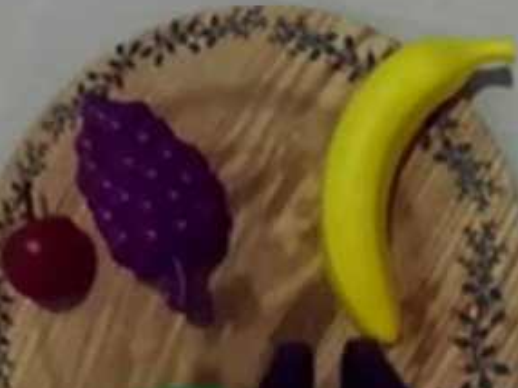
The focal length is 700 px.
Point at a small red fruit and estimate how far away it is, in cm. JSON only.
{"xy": [47, 258], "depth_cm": 36.7}
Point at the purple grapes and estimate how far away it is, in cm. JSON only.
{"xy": [154, 198], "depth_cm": 34.0}
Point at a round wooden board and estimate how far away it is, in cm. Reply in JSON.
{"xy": [488, 325], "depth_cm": 32.9}
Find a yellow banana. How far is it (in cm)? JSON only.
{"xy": [370, 180], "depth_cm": 33.3}
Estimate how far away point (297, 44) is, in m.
0.40
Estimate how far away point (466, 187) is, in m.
0.35
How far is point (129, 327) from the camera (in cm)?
38.8
